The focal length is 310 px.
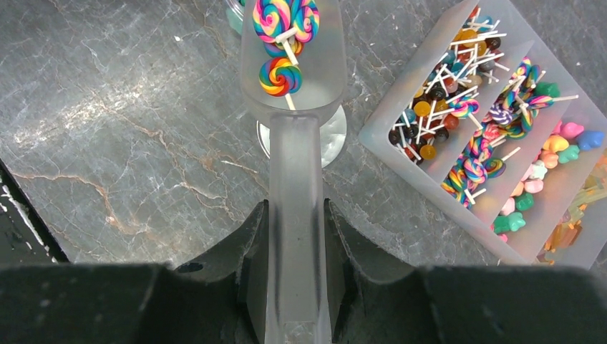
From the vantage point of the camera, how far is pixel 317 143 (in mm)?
146

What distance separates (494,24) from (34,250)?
0.45 metres

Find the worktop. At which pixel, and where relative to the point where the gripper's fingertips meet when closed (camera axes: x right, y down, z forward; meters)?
[129,130], offset (-0.141, -0.052, 0.106)

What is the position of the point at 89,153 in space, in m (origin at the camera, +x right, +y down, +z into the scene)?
(-0.172, -0.016, 0.249)

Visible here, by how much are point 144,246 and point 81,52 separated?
16.4cm

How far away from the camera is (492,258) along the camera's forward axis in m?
0.37

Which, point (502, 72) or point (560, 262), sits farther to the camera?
point (560, 262)

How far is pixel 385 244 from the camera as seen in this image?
0.33m

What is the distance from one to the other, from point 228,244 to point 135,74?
0.725 feet

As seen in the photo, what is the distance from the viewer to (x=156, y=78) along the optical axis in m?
0.26

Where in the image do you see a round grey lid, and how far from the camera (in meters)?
[333,139], 0.290 meters

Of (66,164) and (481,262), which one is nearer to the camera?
(66,164)

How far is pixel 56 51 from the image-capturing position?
0.777 feet

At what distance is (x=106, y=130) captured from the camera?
25.1cm

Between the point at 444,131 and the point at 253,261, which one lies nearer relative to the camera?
the point at 253,261

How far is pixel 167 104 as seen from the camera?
0.26m

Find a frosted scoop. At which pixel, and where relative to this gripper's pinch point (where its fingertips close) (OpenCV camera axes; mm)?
[293, 144], offset (-2, -30, -6)

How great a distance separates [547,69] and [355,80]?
0.625 feet

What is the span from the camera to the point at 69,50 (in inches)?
9.40

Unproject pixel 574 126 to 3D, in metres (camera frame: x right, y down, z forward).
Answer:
(0.302, -0.052, 0.340)
